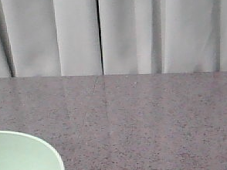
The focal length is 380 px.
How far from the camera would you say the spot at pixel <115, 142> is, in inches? 22.6 inches.
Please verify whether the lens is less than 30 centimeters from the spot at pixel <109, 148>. No.
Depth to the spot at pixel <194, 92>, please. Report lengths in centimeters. 71.1 centimeters.
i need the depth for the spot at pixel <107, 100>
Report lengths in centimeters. 70.4 centimeters.
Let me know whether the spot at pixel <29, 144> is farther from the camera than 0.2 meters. Yes.
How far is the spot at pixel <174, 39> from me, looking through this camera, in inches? 30.3 inches.
